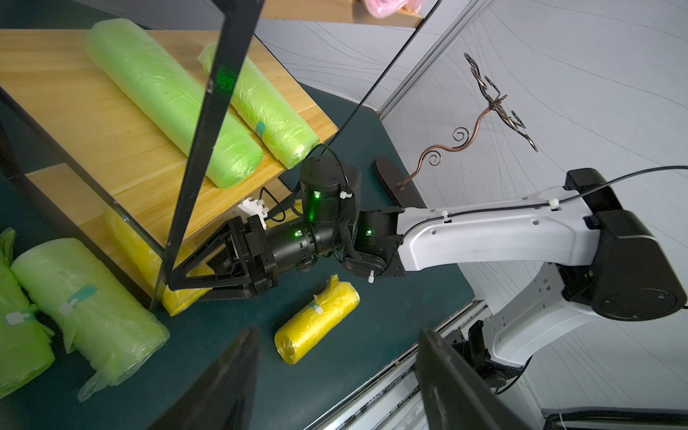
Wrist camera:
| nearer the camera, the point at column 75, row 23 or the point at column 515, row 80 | point at column 75, row 23 |
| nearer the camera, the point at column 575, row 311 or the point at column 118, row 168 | point at column 118, row 168 |
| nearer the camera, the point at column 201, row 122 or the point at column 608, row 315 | point at column 201, row 122 |
